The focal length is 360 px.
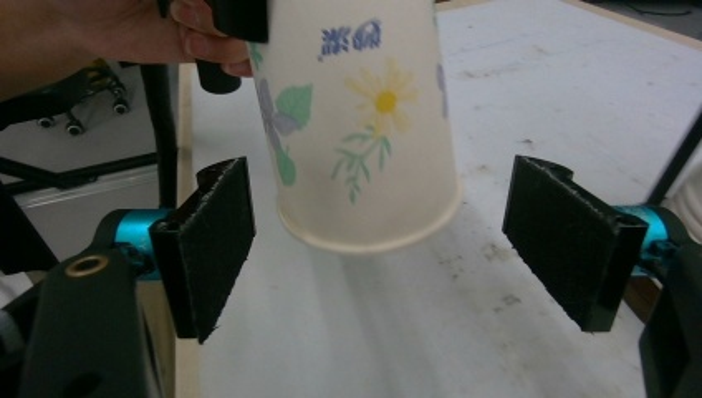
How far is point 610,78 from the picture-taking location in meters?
0.338

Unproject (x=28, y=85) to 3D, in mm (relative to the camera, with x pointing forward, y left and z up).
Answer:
(247, 222, 78)

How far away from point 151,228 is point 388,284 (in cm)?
15.1

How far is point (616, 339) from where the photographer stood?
0.558ft

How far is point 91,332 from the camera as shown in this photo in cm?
5.2

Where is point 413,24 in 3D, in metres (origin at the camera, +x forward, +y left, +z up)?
(0.093, -0.016, 0.045)

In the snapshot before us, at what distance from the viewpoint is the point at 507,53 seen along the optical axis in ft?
1.294

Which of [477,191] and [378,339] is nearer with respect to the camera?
[378,339]

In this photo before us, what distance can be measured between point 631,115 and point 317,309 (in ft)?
0.979

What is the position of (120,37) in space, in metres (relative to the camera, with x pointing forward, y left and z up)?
(0.194, 0.125, 0.087)

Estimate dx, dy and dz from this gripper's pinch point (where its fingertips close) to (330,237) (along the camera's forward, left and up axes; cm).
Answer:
(0.1, 1.5, -0.6)

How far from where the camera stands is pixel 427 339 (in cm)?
17.9

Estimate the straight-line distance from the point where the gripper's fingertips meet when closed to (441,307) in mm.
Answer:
101

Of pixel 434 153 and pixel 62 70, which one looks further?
pixel 62 70

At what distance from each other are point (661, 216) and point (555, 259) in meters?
0.024

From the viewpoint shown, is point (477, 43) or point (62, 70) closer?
point (62, 70)

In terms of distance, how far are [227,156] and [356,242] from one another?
0.742ft

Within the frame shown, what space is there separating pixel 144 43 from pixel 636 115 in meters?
0.362

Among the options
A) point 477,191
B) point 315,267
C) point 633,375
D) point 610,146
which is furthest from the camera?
point 610,146

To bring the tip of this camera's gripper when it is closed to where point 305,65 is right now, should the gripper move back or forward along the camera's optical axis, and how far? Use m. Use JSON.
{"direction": "back", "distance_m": 0.020}

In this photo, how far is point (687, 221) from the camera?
0.156 m

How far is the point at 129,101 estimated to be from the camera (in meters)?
1.882

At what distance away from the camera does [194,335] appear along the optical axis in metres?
0.075

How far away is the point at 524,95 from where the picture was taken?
331 mm

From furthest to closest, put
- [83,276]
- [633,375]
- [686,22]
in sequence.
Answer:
[686,22], [633,375], [83,276]

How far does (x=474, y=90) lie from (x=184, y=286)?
33.4cm

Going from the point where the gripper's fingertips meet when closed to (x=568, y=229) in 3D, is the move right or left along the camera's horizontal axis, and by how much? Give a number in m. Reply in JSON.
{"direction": "right", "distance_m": 0.041}
